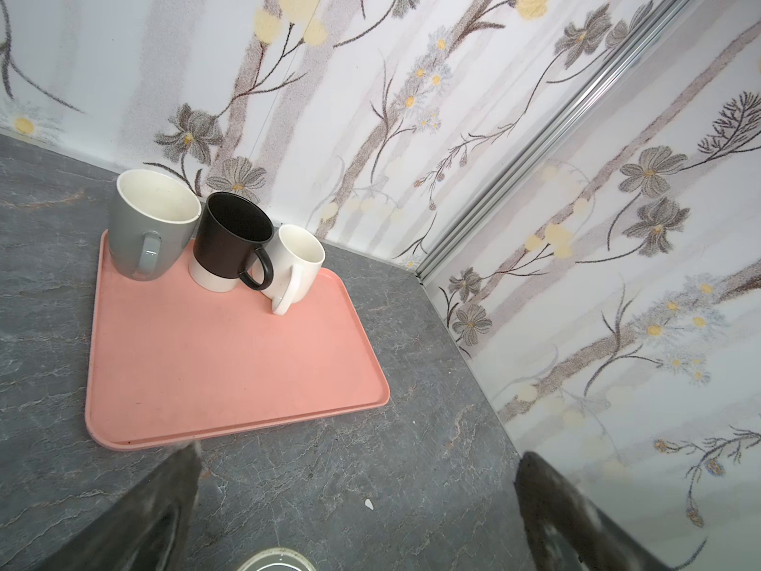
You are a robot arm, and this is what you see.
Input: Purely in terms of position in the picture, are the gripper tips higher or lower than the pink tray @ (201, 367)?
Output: Lower.
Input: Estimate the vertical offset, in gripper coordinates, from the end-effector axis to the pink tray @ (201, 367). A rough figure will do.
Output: Down: 15 centimetres.
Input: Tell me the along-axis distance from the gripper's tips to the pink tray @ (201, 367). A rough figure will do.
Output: ~22 centimetres.
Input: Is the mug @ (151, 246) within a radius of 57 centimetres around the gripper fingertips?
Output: Yes.
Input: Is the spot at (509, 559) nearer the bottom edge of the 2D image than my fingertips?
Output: Yes.
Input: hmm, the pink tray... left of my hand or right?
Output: Left.
